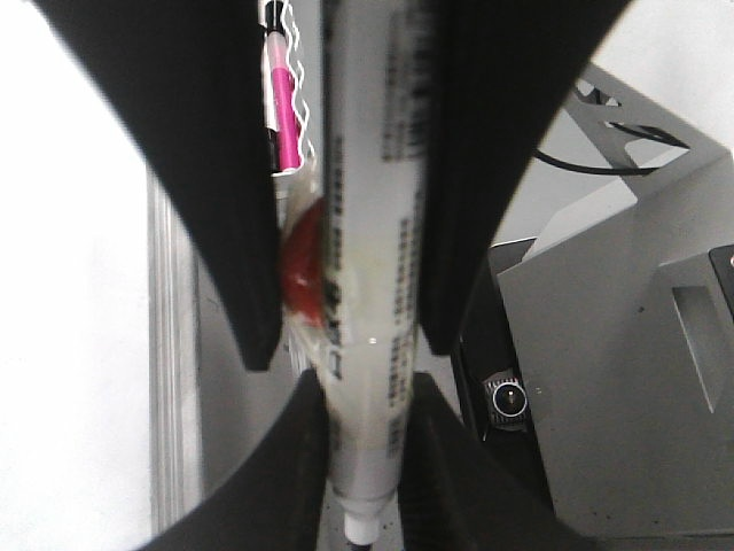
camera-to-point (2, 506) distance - 17.7 centimetres.
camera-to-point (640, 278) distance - 53.4 centimetres.
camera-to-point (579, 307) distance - 64.4 centimetres.
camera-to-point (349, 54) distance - 6.5 centimetres.
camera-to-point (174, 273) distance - 22.7 centimetres.
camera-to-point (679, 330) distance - 49.5 centimetres.
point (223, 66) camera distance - 6.8 centimetres.
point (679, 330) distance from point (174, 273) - 44.3 centimetres.
